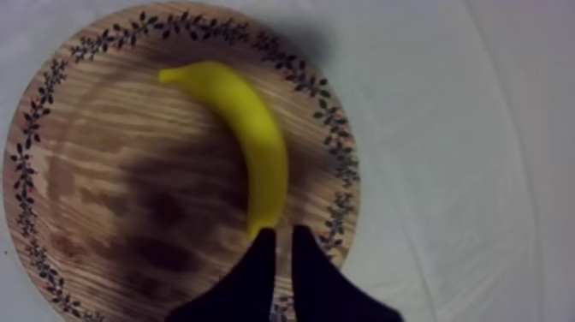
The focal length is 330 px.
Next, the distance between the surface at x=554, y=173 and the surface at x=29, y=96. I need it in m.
~0.62 meters
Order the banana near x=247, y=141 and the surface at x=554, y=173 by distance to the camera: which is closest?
the banana near x=247, y=141
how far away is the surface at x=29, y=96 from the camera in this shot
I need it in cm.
~20 centimeters
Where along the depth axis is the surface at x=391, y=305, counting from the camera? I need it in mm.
~309 millimeters
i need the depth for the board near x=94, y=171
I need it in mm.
~225 millimeters
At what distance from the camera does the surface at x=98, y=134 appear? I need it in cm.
~22 centimeters
